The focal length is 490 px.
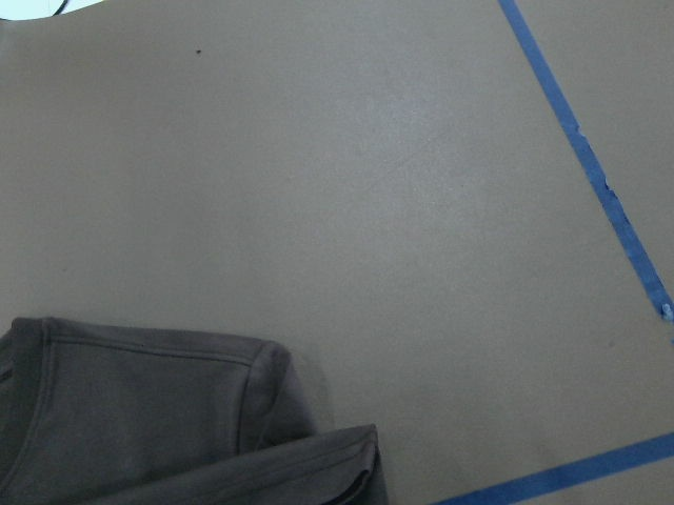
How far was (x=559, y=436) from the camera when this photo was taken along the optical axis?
24.3cm

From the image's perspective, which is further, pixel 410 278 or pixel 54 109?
pixel 54 109

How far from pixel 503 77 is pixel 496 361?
183 millimetres

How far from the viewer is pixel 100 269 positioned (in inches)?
11.97

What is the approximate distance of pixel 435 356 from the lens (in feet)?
0.864

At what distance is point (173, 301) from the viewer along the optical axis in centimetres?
29.2

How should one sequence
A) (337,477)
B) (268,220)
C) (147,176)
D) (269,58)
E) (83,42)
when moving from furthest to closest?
1. (83,42)
2. (269,58)
3. (147,176)
4. (268,220)
5. (337,477)

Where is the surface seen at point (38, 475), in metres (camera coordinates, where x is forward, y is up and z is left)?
(0.265, -0.123, 0.164)

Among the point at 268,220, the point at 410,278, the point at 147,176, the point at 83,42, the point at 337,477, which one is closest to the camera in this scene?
the point at 337,477

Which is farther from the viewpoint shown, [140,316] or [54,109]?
[54,109]

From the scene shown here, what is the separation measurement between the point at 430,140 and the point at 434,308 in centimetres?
10.8

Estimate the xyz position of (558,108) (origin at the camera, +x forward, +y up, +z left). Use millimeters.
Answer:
(305, 89, -138)

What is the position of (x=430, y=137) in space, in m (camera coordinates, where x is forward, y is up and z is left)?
(0.308, 0.072, -0.058)

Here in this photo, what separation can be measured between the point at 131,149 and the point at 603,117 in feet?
1.006

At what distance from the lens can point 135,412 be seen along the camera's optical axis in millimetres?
271

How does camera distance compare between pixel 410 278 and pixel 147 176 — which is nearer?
pixel 410 278

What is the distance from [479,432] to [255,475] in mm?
118

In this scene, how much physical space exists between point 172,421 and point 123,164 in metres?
0.172

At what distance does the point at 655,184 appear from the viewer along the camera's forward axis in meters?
0.281

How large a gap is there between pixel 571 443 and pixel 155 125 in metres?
0.318

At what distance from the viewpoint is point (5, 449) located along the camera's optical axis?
0.271 m

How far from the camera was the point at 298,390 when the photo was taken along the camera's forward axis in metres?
0.265

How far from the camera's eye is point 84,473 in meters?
0.263
